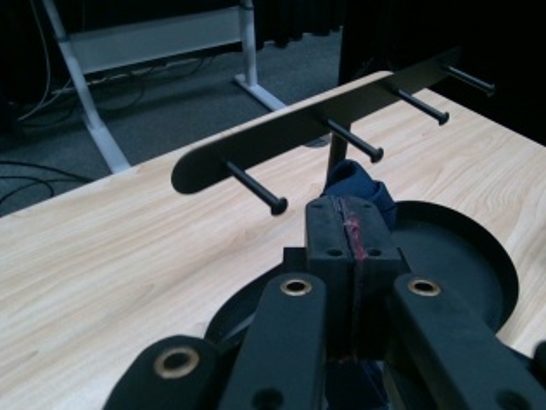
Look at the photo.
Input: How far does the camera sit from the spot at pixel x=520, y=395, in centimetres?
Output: 4.5 centimetres
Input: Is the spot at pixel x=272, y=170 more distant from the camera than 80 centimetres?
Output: no
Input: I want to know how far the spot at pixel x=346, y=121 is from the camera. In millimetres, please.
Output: 225 millimetres
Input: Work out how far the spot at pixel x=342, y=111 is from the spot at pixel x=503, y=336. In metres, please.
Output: 0.247 metres
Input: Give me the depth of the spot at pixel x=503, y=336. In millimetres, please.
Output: 306 millimetres
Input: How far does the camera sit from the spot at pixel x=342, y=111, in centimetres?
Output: 21.7 centimetres
